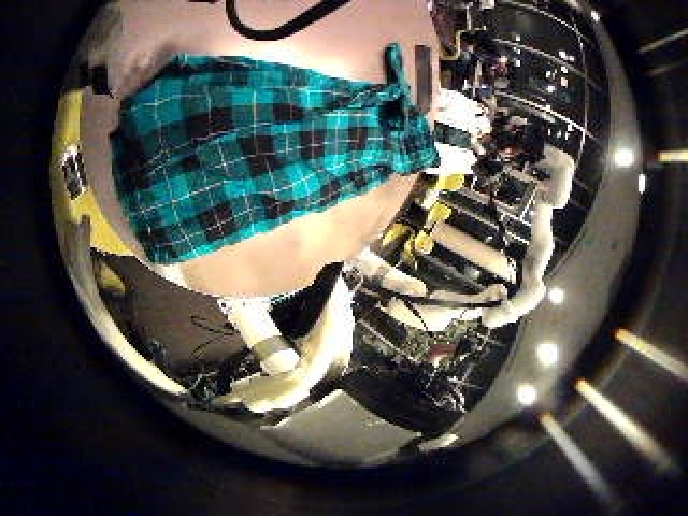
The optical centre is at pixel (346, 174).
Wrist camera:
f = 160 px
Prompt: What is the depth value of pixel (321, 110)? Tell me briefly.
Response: The depth of pixel (321, 110) is 19.3 cm.

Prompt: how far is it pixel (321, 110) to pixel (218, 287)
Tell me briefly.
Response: As the crow flies, pixel (321, 110) to pixel (218, 287) is 32.9 cm.

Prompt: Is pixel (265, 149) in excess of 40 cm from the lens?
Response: no

